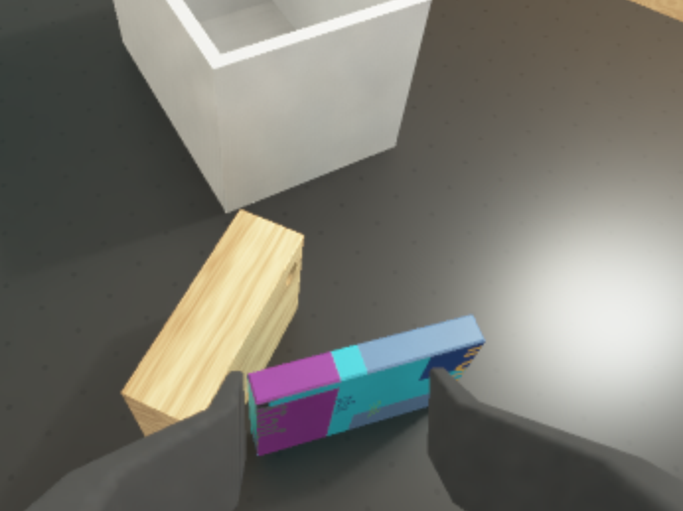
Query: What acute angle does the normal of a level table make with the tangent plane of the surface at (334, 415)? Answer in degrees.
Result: about 0°
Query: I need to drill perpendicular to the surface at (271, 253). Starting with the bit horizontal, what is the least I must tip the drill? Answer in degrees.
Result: about 90°
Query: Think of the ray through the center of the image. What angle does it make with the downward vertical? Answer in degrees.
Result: about 34°
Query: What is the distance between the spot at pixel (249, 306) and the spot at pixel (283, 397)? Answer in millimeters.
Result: about 37 millimetres
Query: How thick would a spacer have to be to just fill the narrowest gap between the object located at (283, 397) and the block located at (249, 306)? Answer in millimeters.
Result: about 7 millimetres
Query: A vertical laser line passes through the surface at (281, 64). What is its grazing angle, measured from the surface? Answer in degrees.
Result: about 0°
